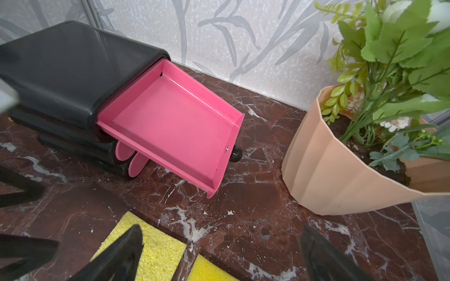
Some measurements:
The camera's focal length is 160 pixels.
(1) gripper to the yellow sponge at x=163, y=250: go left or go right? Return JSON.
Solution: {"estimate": "left"}
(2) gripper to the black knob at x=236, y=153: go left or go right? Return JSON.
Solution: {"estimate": "right"}
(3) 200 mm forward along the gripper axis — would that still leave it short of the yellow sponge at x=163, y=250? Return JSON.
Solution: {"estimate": false}
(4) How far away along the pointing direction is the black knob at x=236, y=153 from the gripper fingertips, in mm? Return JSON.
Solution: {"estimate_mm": 191}
